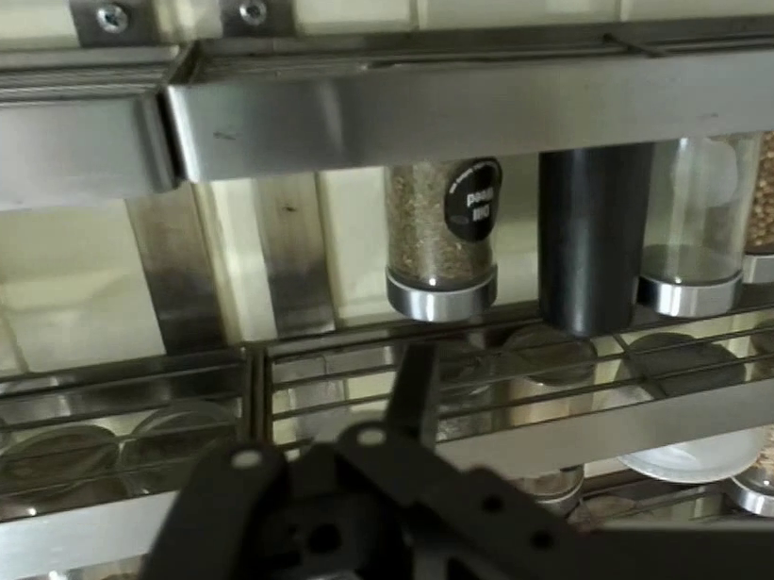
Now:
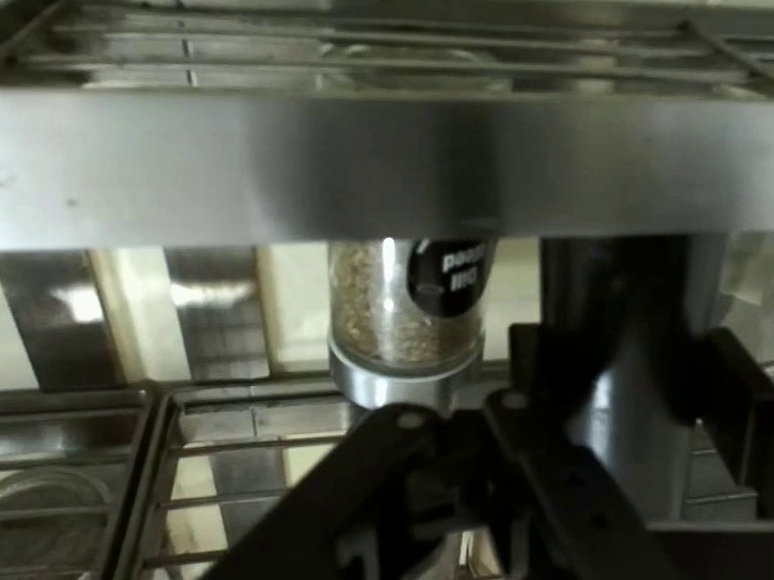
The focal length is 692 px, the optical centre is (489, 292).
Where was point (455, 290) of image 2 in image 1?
[476, 220]
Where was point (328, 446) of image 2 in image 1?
[381, 372]
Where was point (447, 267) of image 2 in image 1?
[469, 203]
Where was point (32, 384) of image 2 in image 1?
[161, 351]
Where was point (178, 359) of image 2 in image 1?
[267, 322]
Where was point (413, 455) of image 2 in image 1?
on the gripper
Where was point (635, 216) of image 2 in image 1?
[585, 134]
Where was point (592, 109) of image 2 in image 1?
[551, 70]
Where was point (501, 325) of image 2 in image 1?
[504, 276]
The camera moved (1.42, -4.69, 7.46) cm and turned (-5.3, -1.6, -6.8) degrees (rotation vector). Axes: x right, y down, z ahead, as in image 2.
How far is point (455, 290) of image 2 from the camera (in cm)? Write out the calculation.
Match in image 1: (476, 220)
Lens distortion: small
Without the rotation = (476, 220) rotated by (5.3, 1.6, 6.8) degrees = (508, 155)
Parallax in y = 155 − 290 = -135 px
Pixels from centre = 155 − 292 = -137 px
Depth = (focal length × move down − pixels from centre × move ahead) / parallax = (692 × (-4.69) − (-137) × 7.46) / (-135) = (-3245.48 − (-1022.02)) / (-135) = -2223.46 / (-135) = 16.5 cm
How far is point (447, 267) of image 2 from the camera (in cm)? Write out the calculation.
Match in image 1: (469, 203)
Lens distortion: small
Without the rotation = (469, 203) rotated by (5.3, 1.6, 6.8) degrees = (503, 136)
Parallax in y = 136 − 267 = -131 px
Pixels from centre = 136 − 292 = -156 px
Depth = (focal length × move down − pixels from centre × move ahead) / parallax = (692 × (-4.69) − (-156) × 7.46) / (-131) = (-3245.48 − (-1163.76)) / (-131) = -2081.72 / (-131) = 15.9 cm
